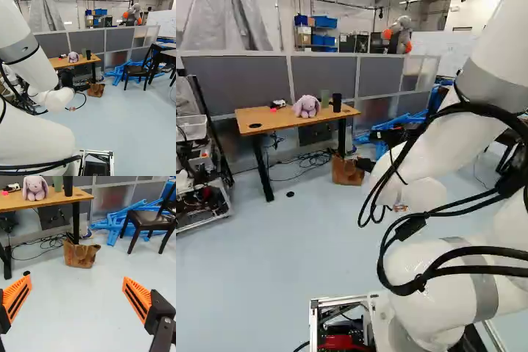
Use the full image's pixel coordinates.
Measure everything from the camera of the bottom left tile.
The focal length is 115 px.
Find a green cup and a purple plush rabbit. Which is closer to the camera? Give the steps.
Green cup: at (58, 181), depth: about 108.2 cm
Purple plush rabbit: at (35, 187), depth: about 87.2 cm
Compare the depths: 87.2 < 108.2
Answer: purple plush rabbit
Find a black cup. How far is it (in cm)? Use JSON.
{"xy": [68, 185], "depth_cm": 97.4}
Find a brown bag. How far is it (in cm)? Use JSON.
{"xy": [80, 255], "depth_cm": 122.7}
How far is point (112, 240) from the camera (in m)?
1.670
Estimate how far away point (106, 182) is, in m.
1.719
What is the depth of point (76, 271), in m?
1.293
